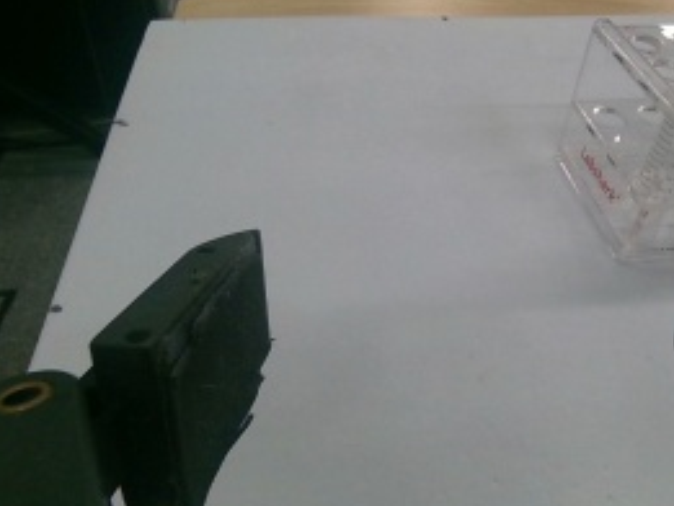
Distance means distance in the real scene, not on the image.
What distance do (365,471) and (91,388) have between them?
12.2 centimetres

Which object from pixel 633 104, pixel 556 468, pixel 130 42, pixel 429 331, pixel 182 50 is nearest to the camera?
pixel 556 468

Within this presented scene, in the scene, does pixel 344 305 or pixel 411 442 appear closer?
pixel 411 442

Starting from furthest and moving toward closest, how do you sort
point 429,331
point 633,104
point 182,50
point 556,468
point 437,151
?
1. point 182,50
2. point 437,151
3. point 633,104
4. point 429,331
5. point 556,468

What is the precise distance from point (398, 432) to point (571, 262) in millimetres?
110

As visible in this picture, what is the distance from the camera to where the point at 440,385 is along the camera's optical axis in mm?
193

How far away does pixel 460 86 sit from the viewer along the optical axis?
1.101 feet

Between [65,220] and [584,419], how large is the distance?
122.3cm

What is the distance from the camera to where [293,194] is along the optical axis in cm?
26.8

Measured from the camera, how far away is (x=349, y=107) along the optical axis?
1.050 feet

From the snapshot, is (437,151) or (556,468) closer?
(556,468)

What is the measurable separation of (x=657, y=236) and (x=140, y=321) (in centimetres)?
22.7

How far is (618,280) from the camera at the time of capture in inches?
8.82

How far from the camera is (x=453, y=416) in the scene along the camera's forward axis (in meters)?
0.185

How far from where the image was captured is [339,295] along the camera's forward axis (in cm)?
22.4

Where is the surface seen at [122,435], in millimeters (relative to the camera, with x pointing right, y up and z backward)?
(-25, -22, -70)

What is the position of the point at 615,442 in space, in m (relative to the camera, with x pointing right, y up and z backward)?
(0.093, -0.063, -0.175)

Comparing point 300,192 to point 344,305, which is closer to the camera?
point 344,305

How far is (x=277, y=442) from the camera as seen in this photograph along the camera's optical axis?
0.598 feet

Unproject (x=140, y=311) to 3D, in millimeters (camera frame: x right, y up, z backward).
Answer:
(-24, -7, -75)

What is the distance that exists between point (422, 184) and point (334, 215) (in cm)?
4.8

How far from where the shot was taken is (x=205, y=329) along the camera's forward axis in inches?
2.94

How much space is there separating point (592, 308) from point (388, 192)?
0.353ft
